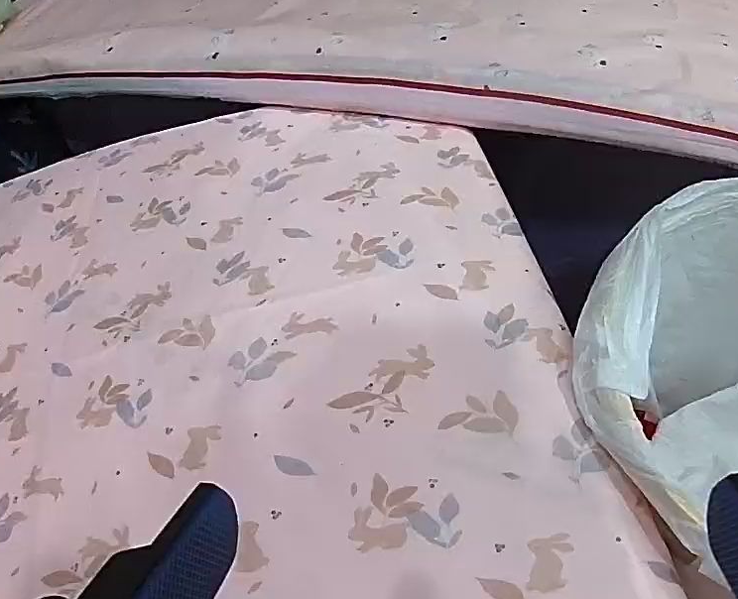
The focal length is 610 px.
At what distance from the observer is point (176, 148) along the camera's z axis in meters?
0.46

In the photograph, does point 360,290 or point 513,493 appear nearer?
point 513,493

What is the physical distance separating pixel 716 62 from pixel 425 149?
0.811ft

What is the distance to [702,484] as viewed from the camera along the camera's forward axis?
1.101ft

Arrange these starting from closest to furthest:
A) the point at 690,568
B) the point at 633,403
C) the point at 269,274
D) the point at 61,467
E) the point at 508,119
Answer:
the point at 690,568
the point at 633,403
the point at 61,467
the point at 269,274
the point at 508,119

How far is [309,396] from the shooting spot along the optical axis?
0.28 metres

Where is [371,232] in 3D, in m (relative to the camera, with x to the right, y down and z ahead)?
(0.001, -0.039, 0.355)

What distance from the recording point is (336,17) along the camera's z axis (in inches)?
20.32

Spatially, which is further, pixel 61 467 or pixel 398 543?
pixel 61 467

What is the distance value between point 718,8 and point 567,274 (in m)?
0.34

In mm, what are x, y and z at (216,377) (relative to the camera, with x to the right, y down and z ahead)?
(-77, 38, 298)

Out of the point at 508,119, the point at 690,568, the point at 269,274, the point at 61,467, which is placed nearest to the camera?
the point at 690,568

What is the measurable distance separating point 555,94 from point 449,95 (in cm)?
7.5

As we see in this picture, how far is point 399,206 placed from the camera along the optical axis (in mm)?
365

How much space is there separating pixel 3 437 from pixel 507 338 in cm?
27.9

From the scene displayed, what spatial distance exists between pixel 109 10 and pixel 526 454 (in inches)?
30.06

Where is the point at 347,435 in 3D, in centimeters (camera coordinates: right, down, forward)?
(-1.0, 6.0, 26.4)

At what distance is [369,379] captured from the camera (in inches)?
11.17

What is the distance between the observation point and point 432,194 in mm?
368

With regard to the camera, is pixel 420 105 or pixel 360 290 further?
pixel 420 105

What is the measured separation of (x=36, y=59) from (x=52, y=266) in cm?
35.4

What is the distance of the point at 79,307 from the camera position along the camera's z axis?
1.156ft

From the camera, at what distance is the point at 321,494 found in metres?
0.25
